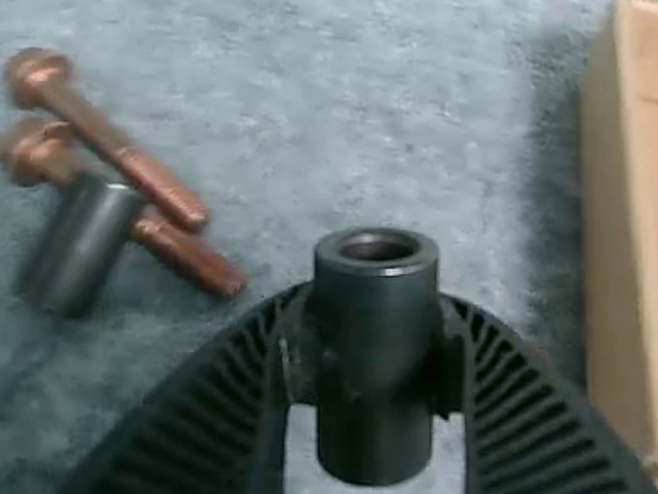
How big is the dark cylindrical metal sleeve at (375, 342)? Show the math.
Real size ≈ 3.9 cm
Edges: (368, 228), (386, 485)
Size in pixels = √((386 − 368)² + (485 − 228)²) = 258 px
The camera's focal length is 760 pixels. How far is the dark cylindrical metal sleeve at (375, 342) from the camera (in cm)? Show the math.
Distance from the camera = focal length × real size ÷ size in pixels = 760 × 3.9 ÷ 258 = 11.5 cm
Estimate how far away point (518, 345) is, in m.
0.11
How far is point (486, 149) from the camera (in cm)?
25.0
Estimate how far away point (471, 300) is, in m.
0.21
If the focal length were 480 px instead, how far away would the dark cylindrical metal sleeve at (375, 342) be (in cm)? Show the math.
Distance from the camera = focal length × real size ÷ size in pixels = 480 × 3.9 ÷ 258 = 7.3 cm
